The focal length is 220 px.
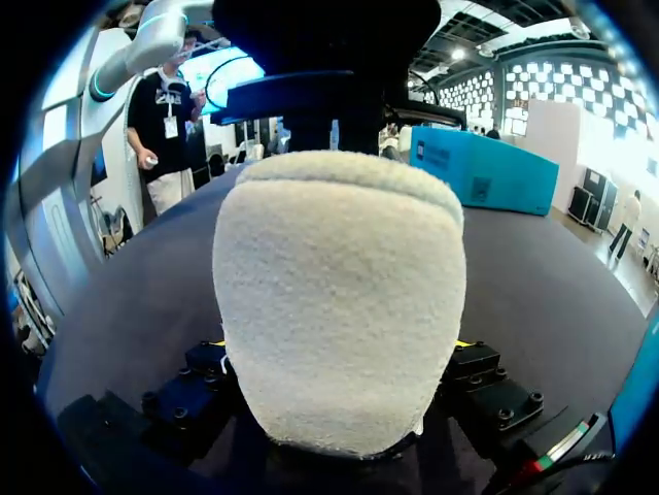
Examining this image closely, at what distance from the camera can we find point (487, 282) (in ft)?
0.607

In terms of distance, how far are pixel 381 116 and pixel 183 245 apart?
11.61 inches

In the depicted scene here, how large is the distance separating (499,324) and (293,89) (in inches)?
8.37

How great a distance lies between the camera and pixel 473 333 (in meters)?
0.136

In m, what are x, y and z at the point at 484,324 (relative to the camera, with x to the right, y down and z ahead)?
(0.114, 0.057, 0.142)

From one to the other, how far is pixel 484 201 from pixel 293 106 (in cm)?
40.4

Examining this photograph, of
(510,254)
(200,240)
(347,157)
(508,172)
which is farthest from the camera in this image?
(508,172)

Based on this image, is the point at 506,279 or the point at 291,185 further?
the point at 506,279

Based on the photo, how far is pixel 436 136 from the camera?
0.427m

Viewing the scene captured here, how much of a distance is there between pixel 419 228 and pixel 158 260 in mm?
317

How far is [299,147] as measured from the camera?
100 mm

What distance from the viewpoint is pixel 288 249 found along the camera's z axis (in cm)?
4.7

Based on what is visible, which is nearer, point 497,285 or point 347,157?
point 347,157

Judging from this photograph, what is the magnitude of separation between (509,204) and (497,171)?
0.084m

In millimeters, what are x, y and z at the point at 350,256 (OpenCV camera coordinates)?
(1, 1, 47)

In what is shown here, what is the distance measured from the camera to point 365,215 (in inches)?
1.81

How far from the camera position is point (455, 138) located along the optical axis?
343mm

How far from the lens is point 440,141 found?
0.410 m

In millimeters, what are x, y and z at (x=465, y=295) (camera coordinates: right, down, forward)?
(110, 38, 172)

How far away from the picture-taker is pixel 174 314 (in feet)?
0.480

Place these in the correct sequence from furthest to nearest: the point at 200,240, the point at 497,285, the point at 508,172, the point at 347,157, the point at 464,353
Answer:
the point at 508,172, the point at 200,240, the point at 497,285, the point at 464,353, the point at 347,157

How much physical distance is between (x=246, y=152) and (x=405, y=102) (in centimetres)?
379.4
